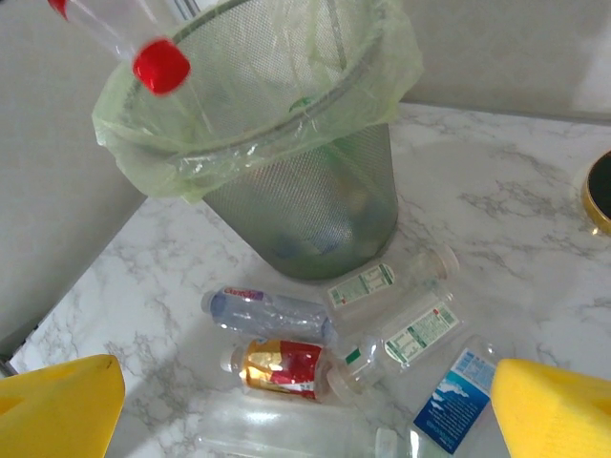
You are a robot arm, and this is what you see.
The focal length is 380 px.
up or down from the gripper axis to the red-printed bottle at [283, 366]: Down
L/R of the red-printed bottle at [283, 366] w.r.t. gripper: Left
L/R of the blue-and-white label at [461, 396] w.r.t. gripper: Right
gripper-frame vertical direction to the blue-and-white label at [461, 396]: Down
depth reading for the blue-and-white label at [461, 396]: 34 cm
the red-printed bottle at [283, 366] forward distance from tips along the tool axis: 24 cm
